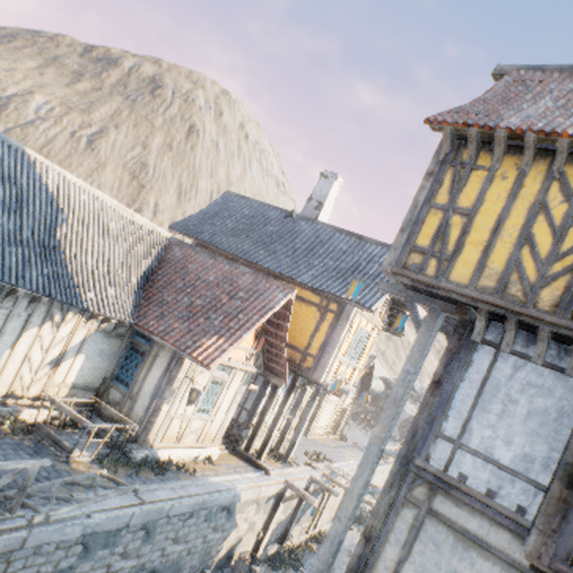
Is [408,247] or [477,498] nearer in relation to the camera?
[477,498]

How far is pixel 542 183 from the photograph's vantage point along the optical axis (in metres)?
8.66

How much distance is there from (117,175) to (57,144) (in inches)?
362

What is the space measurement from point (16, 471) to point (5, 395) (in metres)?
4.92

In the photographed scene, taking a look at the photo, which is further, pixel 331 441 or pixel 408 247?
pixel 331 441

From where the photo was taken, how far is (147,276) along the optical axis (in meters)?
16.4

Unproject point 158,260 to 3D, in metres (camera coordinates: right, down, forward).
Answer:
(-4.39, -0.87, 17.15)

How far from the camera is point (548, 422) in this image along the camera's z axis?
7.95m

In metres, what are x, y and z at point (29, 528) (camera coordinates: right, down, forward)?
(-4.56, 4.28, 8.78)

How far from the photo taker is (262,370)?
17.7 m

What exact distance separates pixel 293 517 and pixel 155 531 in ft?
31.4

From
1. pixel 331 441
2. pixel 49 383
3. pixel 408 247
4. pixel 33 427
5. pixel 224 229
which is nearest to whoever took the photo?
pixel 408 247

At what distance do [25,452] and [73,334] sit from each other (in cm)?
332

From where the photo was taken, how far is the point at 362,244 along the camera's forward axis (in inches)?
820

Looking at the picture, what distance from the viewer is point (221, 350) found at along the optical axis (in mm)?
13762

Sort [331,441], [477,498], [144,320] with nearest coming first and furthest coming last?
[477,498] < [144,320] < [331,441]

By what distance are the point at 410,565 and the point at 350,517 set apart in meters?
1.39

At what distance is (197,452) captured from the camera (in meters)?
16.2

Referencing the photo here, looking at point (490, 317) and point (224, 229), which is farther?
point (224, 229)

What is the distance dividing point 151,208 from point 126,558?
66.9 m

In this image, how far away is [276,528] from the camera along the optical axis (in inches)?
773

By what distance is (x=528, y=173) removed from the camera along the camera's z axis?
29.0 ft

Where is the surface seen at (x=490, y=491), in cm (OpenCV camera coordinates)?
(324, 328, 801)
